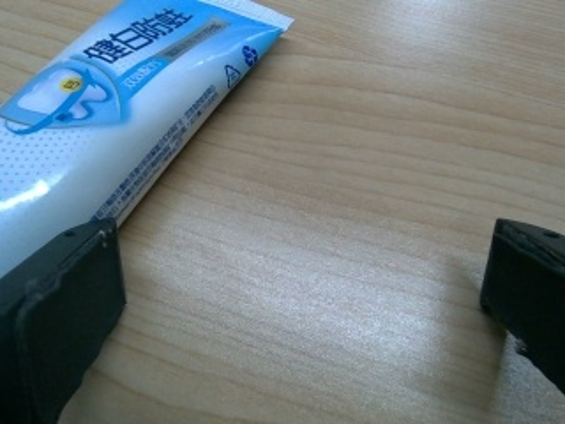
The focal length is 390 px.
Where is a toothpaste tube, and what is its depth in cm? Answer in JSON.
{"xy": [60, 159], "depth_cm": 8.7}
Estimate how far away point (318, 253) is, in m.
0.106
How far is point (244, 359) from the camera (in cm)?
9.4
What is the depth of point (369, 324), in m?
0.097
